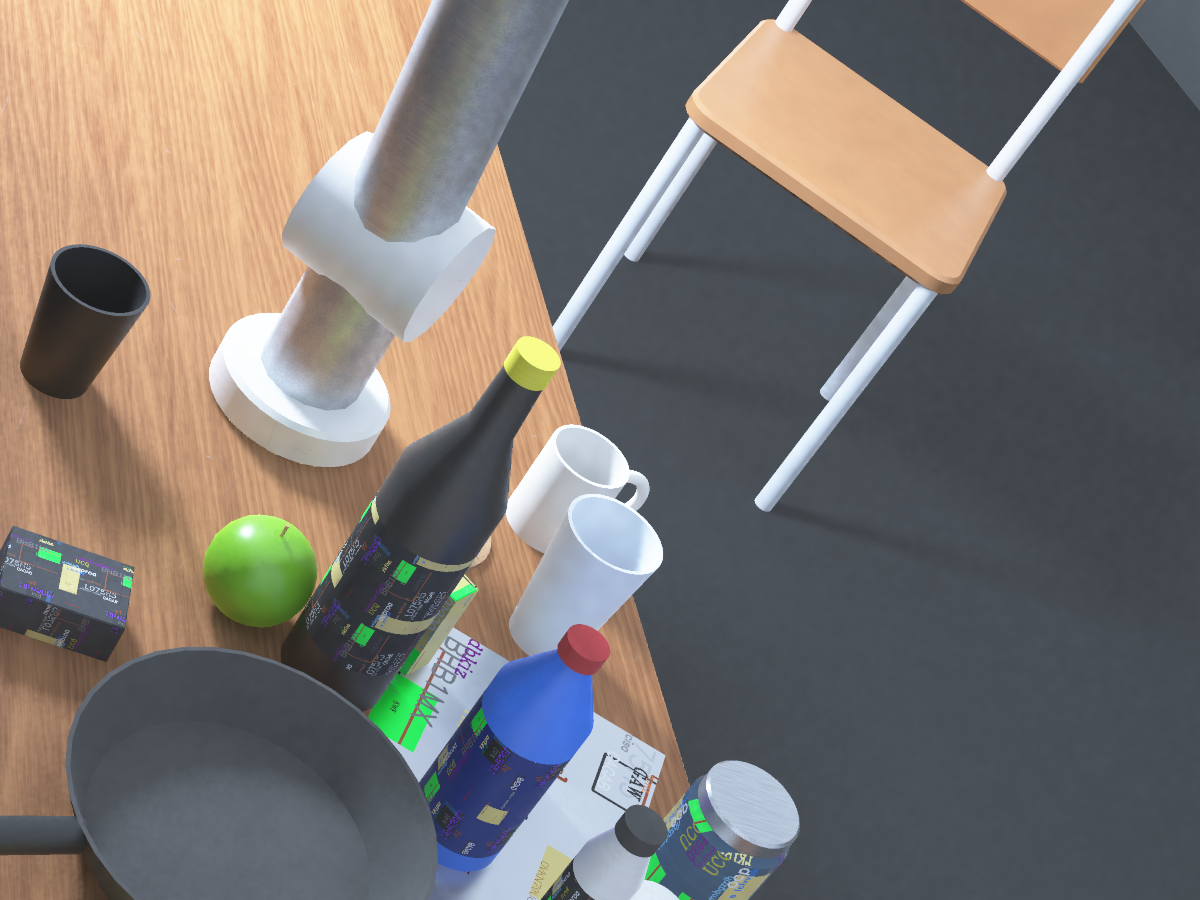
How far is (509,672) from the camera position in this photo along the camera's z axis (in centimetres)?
143.2

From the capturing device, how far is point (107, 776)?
54.87 inches

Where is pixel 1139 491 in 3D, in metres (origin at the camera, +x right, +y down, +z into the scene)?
(0.920, 0.071, 3.936)

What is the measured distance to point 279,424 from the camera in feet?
5.507

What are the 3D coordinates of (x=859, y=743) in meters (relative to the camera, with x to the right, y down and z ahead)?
(0.340, 0.385, 3.025)

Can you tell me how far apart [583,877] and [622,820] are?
0.046 m

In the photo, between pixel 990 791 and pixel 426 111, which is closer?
pixel 426 111

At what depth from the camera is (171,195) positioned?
1870mm

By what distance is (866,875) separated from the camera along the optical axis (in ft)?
9.310

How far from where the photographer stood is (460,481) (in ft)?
4.685

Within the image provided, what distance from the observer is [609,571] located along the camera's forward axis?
5.289 ft

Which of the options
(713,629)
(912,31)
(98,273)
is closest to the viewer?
(98,273)

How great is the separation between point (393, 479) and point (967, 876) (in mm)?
1684

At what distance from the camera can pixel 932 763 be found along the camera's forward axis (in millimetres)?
3074

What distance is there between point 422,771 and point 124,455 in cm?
31.1

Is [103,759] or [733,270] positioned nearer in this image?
[103,759]

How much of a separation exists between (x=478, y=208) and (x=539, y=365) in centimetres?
72.7

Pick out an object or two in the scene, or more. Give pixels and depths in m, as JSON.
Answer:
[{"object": "bottle", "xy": [512, 748], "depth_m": 1.422}, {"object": "mug", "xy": [566, 479], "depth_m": 1.736}]
